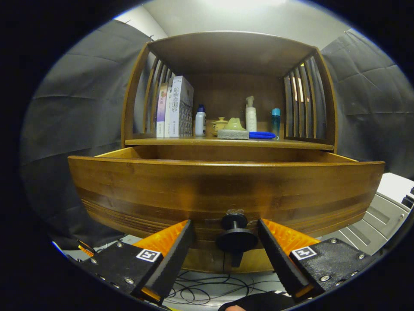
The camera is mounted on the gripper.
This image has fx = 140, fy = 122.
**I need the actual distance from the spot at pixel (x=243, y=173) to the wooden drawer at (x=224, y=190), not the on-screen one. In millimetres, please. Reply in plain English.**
I get 26 mm.

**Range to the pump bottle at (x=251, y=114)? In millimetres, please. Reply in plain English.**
Estimated at 512 mm.

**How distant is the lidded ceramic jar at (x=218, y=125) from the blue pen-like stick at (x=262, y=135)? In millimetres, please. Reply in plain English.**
Approximately 157 mm.

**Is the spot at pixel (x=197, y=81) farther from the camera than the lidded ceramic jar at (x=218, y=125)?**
yes

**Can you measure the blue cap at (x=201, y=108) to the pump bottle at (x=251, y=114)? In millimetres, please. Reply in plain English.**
Around 193 mm.

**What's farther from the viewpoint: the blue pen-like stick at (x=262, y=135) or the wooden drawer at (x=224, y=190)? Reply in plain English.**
The blue pen-like stick is the farther one.

